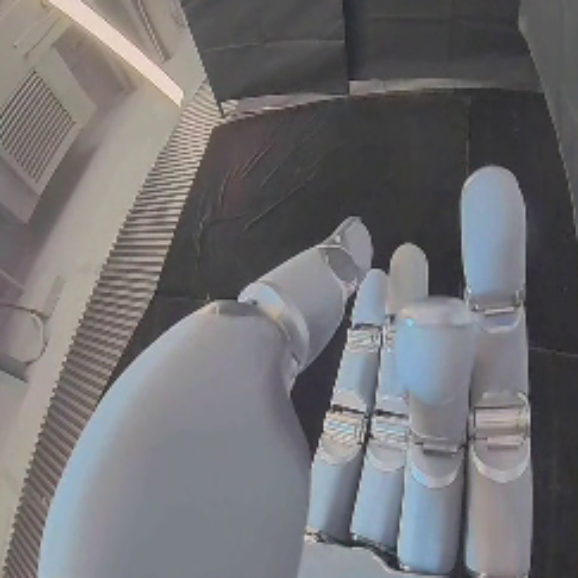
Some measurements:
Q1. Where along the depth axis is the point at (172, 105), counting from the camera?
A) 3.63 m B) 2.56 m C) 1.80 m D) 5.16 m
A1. C

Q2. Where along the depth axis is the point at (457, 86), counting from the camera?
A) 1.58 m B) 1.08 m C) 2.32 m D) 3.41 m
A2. B

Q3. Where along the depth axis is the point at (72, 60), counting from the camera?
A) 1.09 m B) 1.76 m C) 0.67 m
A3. B

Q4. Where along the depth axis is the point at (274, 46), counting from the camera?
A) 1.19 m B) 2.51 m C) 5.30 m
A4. A

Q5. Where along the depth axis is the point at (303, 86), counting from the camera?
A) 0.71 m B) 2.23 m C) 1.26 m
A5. C

